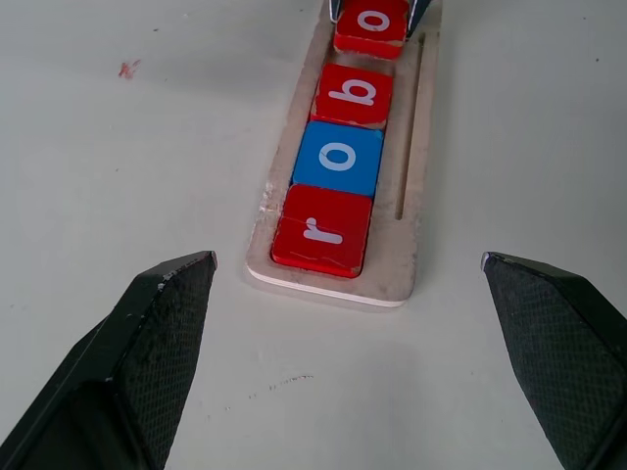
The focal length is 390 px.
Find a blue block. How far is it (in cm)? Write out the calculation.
Pixel: (338, 156)
Endpoints: (300, 150), (378, 164)
Size in pixels = √((378 − 300)² + (164 − 150)²) = 79 px
Actual size ≈ 3.0 cm
Depth = focal length × actual size / size in pixels = 390 × 3.0 / 79 = 14.8 cm
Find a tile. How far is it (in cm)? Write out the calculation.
Pixel: (320, 235)
Endpoints: (279, 221), (365, 239)
Size in pixels = √((365 − 279)² + (239 − 221)²) = 88 px
Actual size ≈ 3.0 cm
Depth = focal length × actual size / size in pixels = 390 × 3.0 / 88 = 13.3 cm
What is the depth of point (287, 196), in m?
0.138
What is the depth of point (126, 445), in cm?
6.0
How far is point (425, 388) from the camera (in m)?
0.125
